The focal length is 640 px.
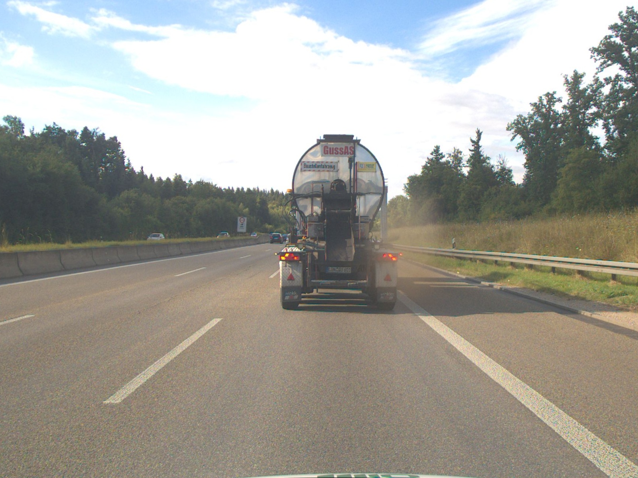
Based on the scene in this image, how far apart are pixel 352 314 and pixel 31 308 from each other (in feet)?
21.3

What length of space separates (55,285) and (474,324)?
12891 millimetres

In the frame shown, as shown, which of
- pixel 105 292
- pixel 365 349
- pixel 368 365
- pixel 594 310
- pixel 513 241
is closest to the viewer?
pixel 368 365

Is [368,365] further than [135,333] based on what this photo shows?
No

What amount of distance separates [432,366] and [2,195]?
69986 millimetres

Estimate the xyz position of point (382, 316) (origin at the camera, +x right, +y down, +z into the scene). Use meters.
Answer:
(1.23, 1.43, 12.40)

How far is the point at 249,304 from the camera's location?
14.2 m

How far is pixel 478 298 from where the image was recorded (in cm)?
1586

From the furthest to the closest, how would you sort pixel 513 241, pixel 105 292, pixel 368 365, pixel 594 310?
pixel 513 241
pixel 105 292
pixel 594 310
pixel 368 365

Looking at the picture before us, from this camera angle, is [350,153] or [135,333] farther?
[350,153]

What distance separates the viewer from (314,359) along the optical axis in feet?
26.0

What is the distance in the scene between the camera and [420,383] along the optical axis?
22.5 ft

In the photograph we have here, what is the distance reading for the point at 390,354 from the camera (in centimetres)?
834

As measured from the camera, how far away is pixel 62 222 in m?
78.9

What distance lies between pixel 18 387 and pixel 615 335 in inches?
332

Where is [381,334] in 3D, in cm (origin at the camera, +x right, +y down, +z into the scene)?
(99, 142, 1010)

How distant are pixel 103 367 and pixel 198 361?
3.55 ft

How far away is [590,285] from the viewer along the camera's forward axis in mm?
16127

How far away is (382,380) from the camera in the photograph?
22.5 ft

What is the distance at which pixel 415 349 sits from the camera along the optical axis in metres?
8.72

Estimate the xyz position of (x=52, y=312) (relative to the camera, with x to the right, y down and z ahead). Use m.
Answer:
(-5.13, 1.35, 12.53)

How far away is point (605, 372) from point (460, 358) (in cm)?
171

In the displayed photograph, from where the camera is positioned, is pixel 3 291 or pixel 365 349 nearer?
pixel 365 349
